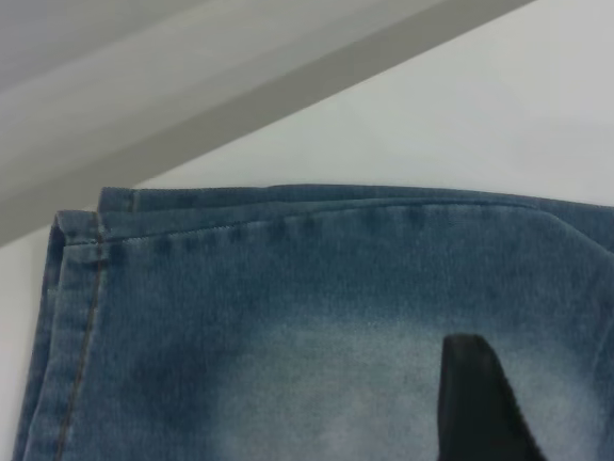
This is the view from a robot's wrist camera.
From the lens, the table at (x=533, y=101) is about 0.38 m away.
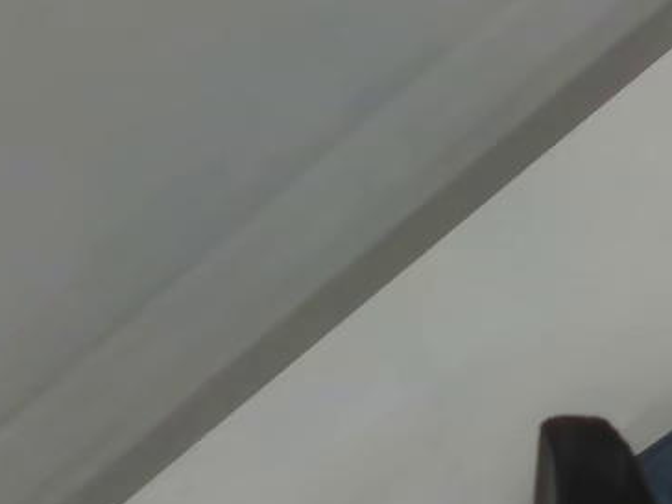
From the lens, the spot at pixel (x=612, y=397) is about 0.56 m away.
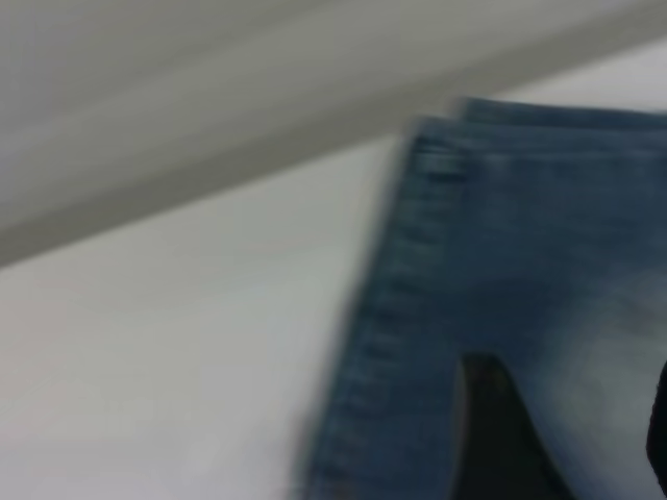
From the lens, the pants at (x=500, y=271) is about 0.28 m away.
